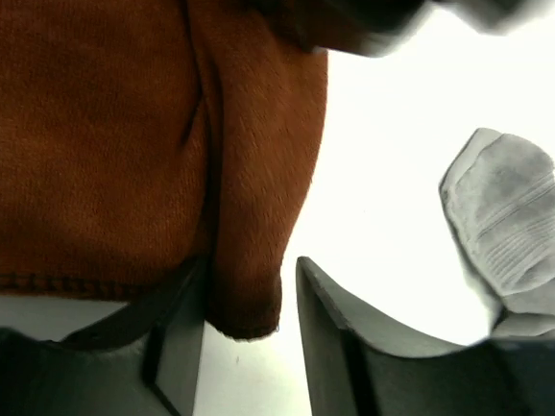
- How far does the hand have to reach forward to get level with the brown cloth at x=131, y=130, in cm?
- 2.3 cm.
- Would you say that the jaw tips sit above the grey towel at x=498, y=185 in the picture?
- No.
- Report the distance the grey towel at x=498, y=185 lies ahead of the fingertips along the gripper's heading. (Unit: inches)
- 4.9 in.
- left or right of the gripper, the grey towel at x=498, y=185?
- Right.
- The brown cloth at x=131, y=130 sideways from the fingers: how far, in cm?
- 4.1 cm to the left.
